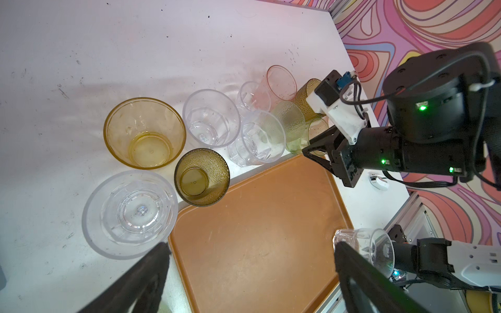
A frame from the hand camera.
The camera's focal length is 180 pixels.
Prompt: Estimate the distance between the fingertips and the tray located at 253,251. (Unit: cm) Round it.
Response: 25 cm

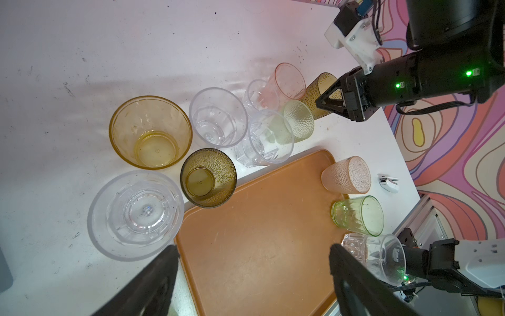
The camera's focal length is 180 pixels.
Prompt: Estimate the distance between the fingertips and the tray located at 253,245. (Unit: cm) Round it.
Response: 24 cm

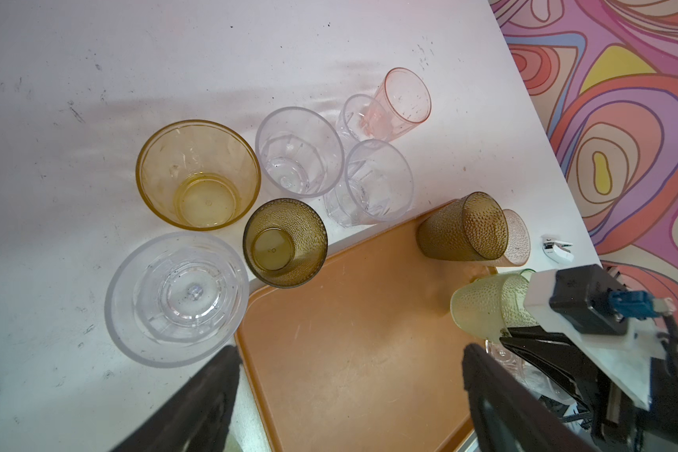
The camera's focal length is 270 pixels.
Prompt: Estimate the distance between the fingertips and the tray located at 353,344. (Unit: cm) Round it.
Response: 24 cm

